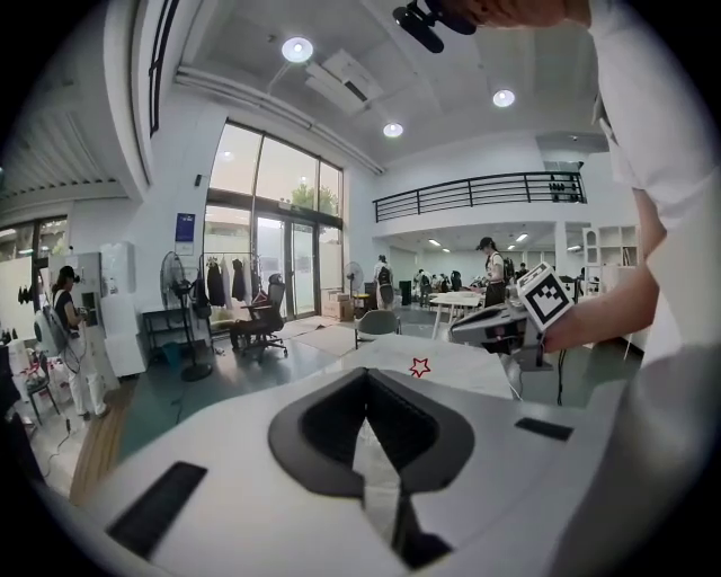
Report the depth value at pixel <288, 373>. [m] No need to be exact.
Roughly 1.79m.

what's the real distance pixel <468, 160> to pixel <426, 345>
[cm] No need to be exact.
Roughly 544cm.

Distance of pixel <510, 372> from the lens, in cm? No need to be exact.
Roughly 170cm.

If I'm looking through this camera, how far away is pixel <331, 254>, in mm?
Roughly 4731mm.

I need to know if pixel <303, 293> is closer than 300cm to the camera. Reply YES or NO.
NO.

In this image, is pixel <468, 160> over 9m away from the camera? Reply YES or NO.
NO.

